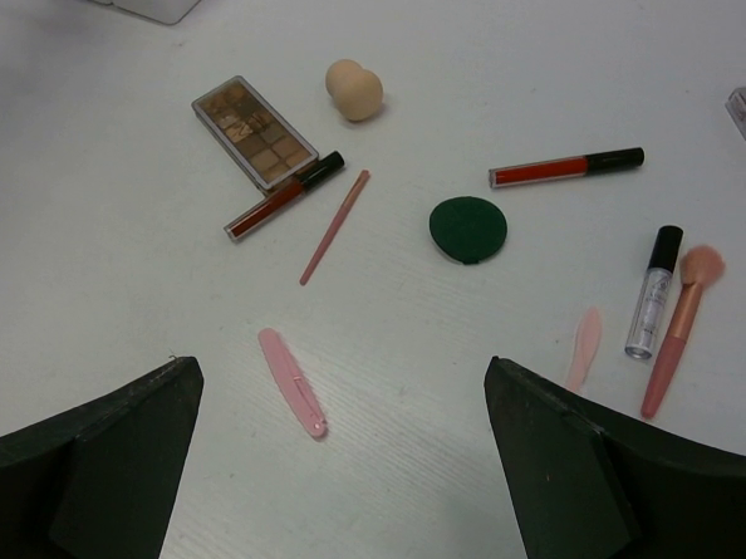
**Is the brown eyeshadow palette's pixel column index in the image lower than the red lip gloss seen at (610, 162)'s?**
yes

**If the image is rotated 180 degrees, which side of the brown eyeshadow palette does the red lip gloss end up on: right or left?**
left

